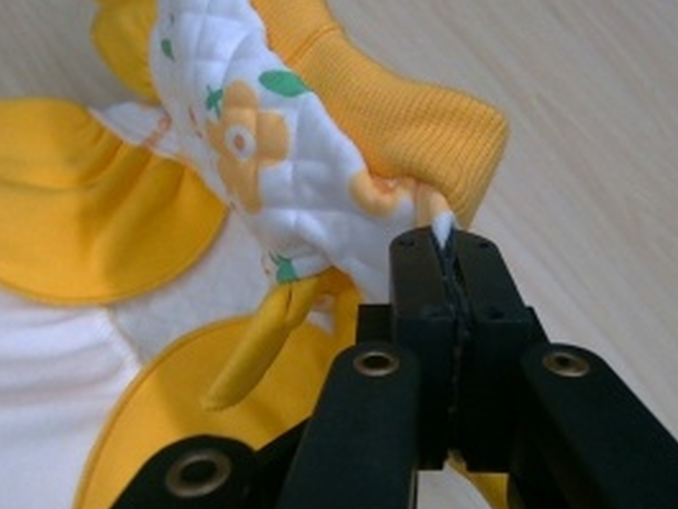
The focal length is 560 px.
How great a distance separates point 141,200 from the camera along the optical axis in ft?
0.758

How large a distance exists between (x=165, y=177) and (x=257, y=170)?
14.5 centimetres

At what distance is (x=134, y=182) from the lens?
236 millimetres

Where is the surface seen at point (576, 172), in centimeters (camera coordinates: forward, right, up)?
(27.5, 12.2, 4.2)

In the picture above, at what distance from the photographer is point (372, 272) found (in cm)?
10.0

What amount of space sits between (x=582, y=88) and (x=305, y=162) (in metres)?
0.260

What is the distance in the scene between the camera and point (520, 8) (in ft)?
1.060

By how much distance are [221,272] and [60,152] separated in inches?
3.36

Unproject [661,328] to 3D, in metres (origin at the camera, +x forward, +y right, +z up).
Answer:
(0.242, 0.148, -0.034)

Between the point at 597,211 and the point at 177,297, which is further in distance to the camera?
the point at 597,211

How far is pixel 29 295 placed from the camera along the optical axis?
21.4 cm

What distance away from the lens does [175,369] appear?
0.680ft

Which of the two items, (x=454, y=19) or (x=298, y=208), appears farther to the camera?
(x=454, y=19)

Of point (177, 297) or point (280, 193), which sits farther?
point (177, 297)

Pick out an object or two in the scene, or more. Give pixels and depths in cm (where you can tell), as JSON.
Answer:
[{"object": "ribbed band", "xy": [400, 113]}, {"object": "orange ruffles", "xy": [14, 190], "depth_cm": 22.5}]

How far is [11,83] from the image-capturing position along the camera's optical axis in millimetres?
258

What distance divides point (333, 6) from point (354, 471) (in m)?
0.295

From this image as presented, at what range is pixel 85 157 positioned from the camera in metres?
0.238
